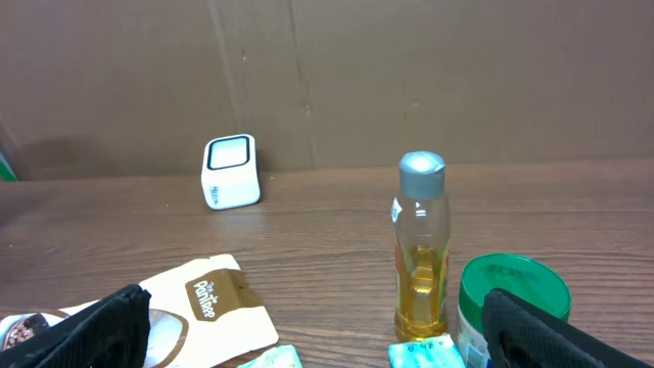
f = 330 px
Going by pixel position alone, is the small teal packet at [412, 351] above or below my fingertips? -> Below
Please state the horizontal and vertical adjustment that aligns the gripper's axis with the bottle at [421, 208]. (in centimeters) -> Right by 6.7 centimeters, then down by 4.1 centimeters
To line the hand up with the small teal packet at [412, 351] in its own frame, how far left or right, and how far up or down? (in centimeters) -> Right by 6.5 centimeters, then down by 14.5 centimeters
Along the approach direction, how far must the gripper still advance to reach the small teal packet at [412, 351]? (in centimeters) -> 10.0 centimeters
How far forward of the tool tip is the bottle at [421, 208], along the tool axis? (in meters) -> 0.131 meters
